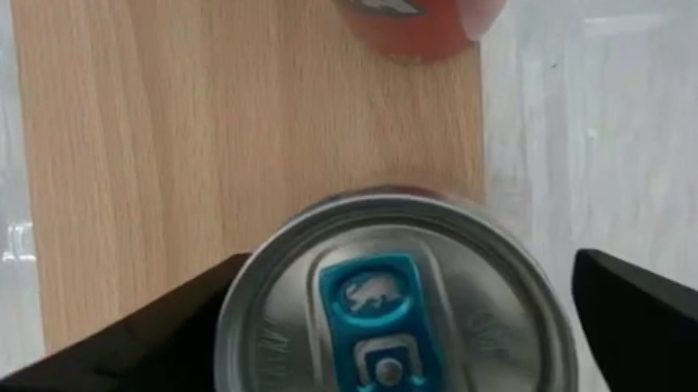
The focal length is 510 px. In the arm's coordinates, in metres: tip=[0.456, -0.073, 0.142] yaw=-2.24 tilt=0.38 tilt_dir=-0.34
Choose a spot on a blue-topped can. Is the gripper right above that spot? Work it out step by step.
Blue-topped can: pixel (397, 369)
Where the gripper would land: (417, 283)
Gap right in the picture ≈ -0.001 m
Gap up in the picture ≈ -0.006 m
Picture right, in the arm's axes = (cos(yaw), sin(yaw)) = (cos(-2.24), sin(-2.24)) = (-0.620, -0.784)
Picture up, in the arm's axes = (-sin(yaw), cos(yaw)) = (0.784, -0.620)
Move = gap right · picture right + gap up · picture up = -0.001 · (-0.620, -0.784) + (-0.006) · (0.784, -0.620) = (-0.004, 0.005) m
New position = tip + move = (0.456, -0.073) + (-0.004, 0.005) = (0.452, -0.068) m
Distance to move = √((-0.004)² + 0.005²) = 0.006 m
Lined up (within 0.02 m)? 0.006 < 0.02, so yes
